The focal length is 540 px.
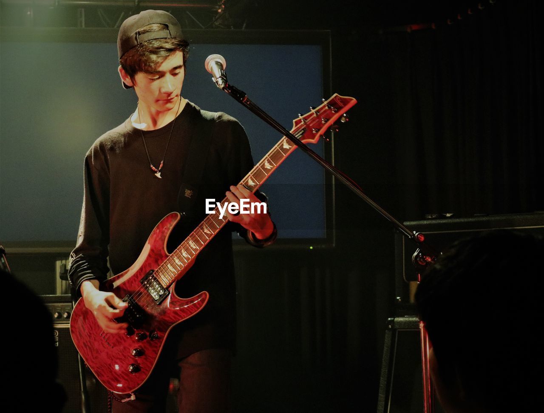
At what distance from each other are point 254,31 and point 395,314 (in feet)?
6.37

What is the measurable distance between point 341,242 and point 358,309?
433mm

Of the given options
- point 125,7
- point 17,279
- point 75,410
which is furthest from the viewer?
point 125,7

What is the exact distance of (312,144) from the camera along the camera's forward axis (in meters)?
3.17

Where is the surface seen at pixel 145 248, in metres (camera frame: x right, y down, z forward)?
(-0.58, 0.19, 2.50)

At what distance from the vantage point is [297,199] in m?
3.19

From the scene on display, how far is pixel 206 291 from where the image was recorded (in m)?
2.58

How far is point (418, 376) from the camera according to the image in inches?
108

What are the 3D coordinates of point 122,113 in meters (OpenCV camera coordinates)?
(-0.84, -0.52, 3.04)

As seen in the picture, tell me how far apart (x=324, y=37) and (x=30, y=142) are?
1816 millimetres

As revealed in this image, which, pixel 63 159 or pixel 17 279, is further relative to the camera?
pixel 63 159

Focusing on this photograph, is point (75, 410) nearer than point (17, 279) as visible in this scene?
No

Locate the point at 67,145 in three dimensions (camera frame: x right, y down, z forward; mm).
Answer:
(-1181, -352, 3137)

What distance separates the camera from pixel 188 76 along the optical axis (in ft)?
9.81

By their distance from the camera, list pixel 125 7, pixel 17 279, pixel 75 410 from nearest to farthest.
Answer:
pixel 17 279
pixel 75 410
pixel 125 7

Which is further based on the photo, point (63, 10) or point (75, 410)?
point (63, 10)

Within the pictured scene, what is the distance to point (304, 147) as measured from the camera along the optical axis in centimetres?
204

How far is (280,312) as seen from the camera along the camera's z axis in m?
3.34

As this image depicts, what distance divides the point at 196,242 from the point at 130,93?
1047 millimetres

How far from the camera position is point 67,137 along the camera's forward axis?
3.13m

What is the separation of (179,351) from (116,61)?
5.47ft

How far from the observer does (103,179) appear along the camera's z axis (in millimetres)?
2770

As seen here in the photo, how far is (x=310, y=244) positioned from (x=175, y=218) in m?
1.00
